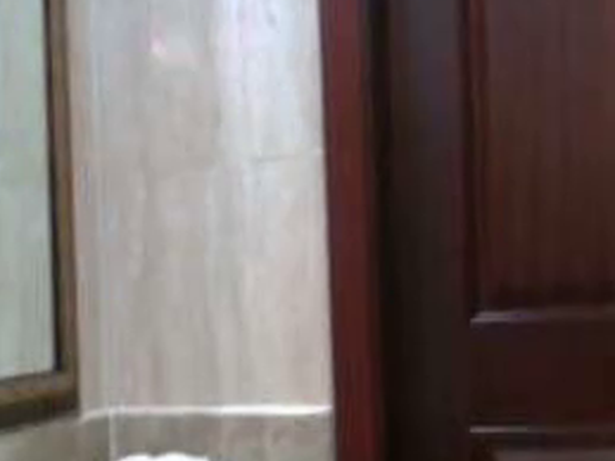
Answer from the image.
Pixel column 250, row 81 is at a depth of 125.3 cm.
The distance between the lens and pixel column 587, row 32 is 117.7 cm.
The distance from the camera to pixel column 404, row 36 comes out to 127.2 cm.
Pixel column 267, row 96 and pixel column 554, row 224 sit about 47.3 cm from each other.
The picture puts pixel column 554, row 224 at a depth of 117.9 cm.
